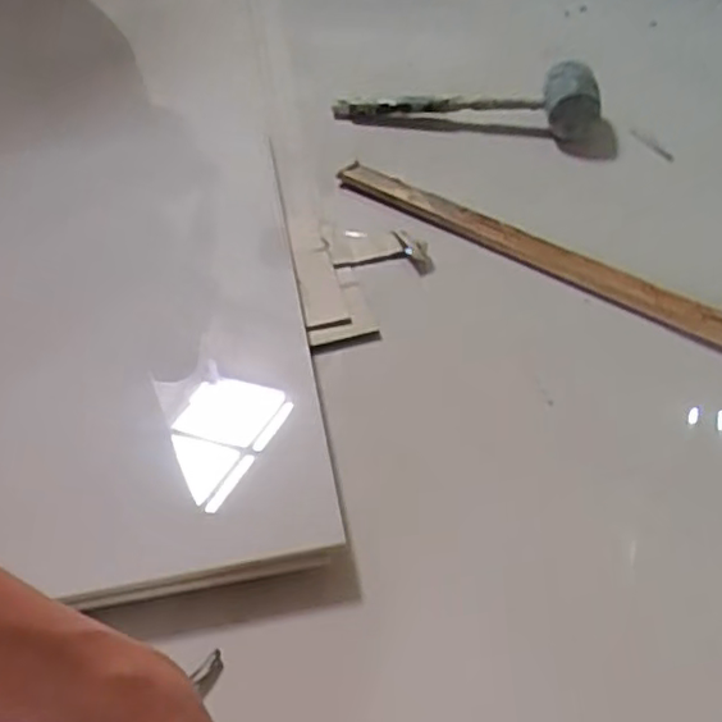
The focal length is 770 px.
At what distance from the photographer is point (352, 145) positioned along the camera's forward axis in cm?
92.1

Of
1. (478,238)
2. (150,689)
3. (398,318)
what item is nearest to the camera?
(150,689)

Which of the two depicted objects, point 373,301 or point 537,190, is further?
point 537,190

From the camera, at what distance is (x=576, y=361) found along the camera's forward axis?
1.885 feet

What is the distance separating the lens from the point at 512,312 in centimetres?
62.5

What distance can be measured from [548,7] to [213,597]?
37.74 inches

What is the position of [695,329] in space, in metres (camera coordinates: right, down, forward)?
(0.261, -0.024, 0.602)

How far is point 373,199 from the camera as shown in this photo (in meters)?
0.79

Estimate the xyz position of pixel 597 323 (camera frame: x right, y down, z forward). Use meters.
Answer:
(0.184, -0.029, 0.600)

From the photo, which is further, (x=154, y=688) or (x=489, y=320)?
(x=489, y=320)

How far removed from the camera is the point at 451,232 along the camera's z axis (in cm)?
72.9

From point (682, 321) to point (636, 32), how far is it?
0.66 meters

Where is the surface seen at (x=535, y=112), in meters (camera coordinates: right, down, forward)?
(0.194, -0.276, 0.855)

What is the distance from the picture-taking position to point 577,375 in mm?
569

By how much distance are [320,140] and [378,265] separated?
30.5cm

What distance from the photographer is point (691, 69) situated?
1.11 metres

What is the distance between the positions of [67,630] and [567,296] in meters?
0.47

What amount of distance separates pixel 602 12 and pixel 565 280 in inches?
24.69

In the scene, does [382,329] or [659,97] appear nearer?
[382,329]

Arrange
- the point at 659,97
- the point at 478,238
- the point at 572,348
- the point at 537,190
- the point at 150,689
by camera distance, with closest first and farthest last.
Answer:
1. the point at 150,689
2. the point at 572,348
3. the point at 478,238
4. the point at 537,190
5. the point at 659,97

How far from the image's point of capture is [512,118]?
869 mm

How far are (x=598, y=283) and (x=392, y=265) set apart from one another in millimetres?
180

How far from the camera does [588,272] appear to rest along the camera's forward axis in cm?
65.5
